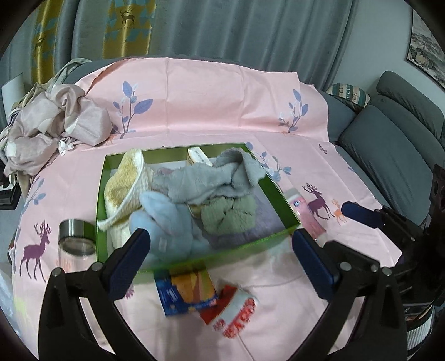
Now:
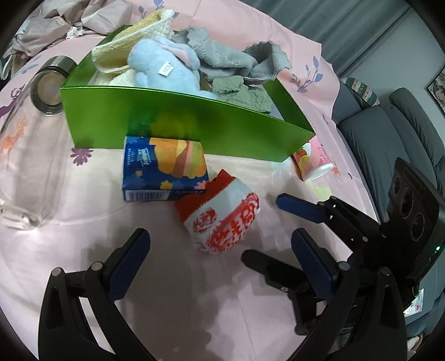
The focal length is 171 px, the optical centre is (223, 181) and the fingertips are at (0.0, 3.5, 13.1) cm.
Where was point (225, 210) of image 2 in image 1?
[230, 318]
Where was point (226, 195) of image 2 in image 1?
[229, 308]
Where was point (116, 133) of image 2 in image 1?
[146, 276]
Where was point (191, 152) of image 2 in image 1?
[201, 283]
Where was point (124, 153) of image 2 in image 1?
[158, 293]
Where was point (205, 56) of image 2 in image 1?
[187, 198]
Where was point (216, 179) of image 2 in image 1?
[222, 296]
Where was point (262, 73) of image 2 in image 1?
[241, 184]
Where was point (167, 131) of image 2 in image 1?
[180, 269]
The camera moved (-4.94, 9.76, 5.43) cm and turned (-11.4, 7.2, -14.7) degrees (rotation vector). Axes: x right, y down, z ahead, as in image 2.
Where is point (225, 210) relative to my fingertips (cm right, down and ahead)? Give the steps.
In image 1: (230, 318)
Lens distortion: too large to triangulate
Estimated depth ≈ 11.7 cm
Right of the camera = (x - centre x) × depth / focal length = (225 - 223) × 11.7 / 171 = 0.1 cm
Down from the camera = (y - centre y) × depth / focal length = (210 - 181) × 11.7 / 171 = 2.0 cm
From the fingertips = (right, down, depth) - fingertips = (0.1, 2.0, 11.7) - (0.0, 3.5, 13.1) = (0.1, -1.5, -1.4) cm
Between the fingers? maybe
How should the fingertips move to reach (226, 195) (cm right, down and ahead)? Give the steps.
In image 1: (229, 308)
Lens distortion: too large to triangulate
Estimated depth ≈ 12.3 cm
Right of the camera = (x - centre x) × depth / focal length = (226 - 223) × 12.3 / 171 = 0.2 cm
Down from the camera = (y - centre y) × depth / focal length = (195 - 181) × 12.3 / 171 = 1.0 cm
From the fingertips = (right, down, depth) - fingertips = (0.2, 1.0, 12.3) - (0.0, 3.5, 13.1) = (0.2, -2.5, -0.8) cm
Between the fingers? no
